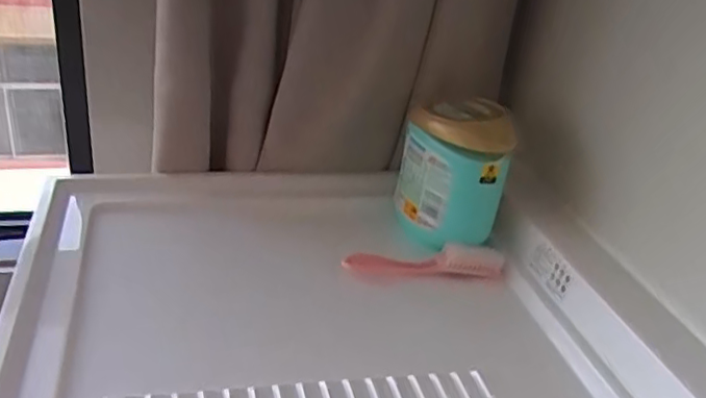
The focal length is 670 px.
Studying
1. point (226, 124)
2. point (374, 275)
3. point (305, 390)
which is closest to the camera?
point (305, 390)

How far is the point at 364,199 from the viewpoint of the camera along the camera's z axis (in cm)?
95.3

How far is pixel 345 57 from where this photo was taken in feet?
2.843

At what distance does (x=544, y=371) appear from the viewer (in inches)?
31.35

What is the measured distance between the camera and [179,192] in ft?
2.967

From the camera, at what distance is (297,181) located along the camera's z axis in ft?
3.073

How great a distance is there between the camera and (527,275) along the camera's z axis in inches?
30.75

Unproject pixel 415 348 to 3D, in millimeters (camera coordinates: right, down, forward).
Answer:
(78, 185, 824)

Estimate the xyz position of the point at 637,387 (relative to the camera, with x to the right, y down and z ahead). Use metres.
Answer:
(0.324, 0.214, 0.757)

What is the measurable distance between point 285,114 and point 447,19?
255mm

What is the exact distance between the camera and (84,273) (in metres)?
0.952

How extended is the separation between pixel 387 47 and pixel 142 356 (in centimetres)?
59.8

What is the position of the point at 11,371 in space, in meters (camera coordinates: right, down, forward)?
(-0.605, 0.306, 1.182)

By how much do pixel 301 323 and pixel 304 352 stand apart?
3.9 centimetres

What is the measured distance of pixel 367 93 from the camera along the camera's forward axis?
937 mm

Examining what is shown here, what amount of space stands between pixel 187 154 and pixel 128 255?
29.1 cm

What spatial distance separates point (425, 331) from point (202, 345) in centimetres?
34.2

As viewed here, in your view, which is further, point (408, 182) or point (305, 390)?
point (408, 182)

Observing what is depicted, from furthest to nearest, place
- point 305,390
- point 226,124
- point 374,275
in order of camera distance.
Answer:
point 226,124 > point 374,275 > point 305,390

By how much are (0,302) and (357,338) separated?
0.600 meters

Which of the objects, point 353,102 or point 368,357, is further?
point 353,102

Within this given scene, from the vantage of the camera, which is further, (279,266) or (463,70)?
(463,70)

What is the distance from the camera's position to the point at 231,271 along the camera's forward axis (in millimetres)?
877
